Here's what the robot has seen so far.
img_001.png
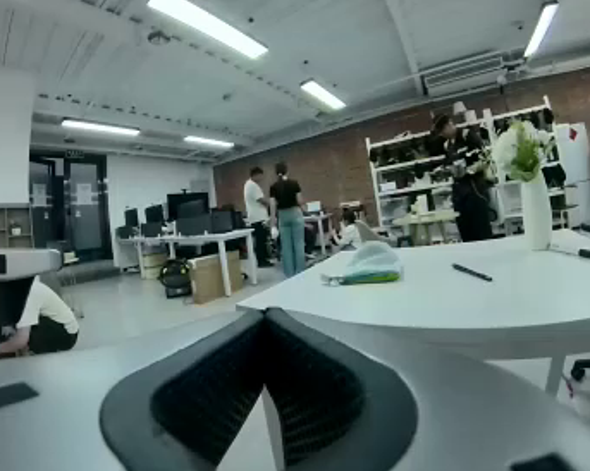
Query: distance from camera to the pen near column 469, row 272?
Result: 0.54 m
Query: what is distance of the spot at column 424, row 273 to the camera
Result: 0.62 m
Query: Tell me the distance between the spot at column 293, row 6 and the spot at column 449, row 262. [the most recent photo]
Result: 2.55 m
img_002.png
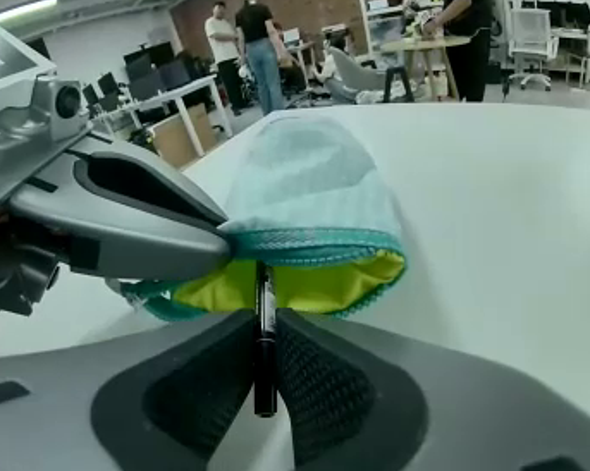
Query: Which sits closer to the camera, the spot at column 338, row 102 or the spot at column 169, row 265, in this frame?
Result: the spot at column 169, row 265
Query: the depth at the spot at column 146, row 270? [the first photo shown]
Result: 4.27 m
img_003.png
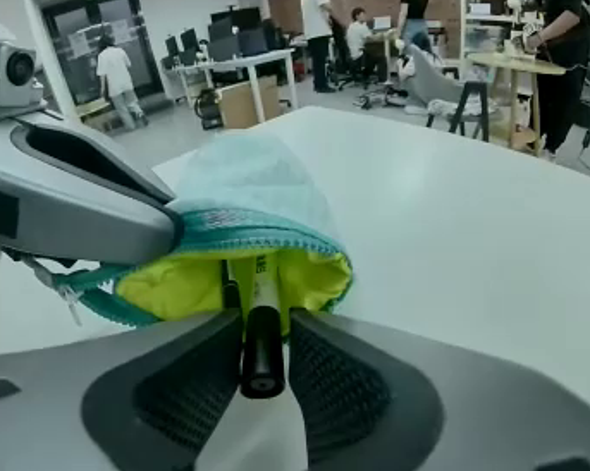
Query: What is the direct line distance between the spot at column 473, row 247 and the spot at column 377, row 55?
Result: 4.23 m
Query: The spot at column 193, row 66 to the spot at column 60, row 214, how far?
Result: 3.89 m
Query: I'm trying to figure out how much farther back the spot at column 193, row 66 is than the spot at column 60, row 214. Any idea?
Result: 2.85 m
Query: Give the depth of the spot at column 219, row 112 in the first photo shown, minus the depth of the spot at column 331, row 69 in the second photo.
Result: 1.74 m
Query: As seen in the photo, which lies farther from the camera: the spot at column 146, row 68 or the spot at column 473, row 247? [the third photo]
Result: the spot at column 146, row 68
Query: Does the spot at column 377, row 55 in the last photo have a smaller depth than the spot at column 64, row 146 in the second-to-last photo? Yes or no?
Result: no
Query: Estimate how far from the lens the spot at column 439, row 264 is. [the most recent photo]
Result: 0.18 m
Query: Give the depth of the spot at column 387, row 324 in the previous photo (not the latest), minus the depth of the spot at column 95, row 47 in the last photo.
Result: -3.04 m
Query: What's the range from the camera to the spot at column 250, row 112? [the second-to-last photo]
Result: 3.50 m
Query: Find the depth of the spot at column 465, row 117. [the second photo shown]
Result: 0.31 m
